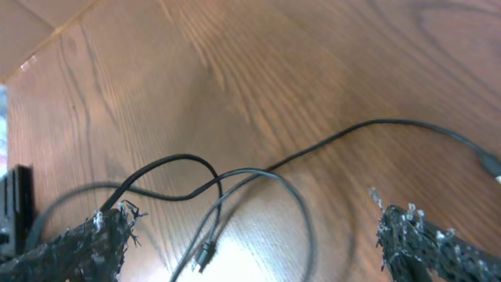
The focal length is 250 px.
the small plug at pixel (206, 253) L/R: Left.
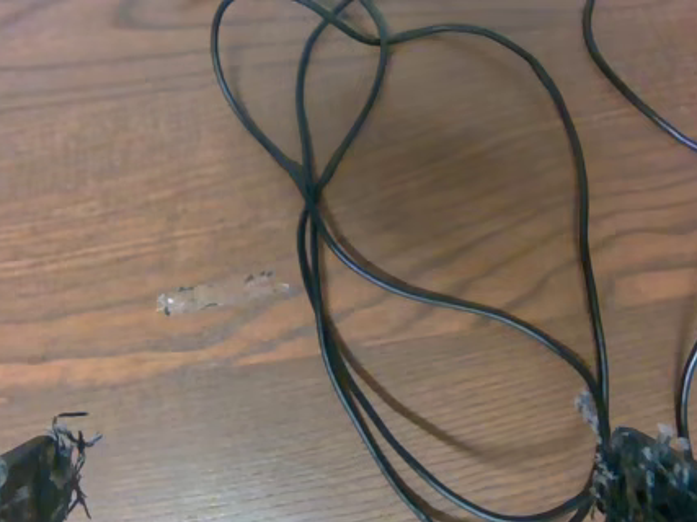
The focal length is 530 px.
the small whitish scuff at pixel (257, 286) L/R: Left.
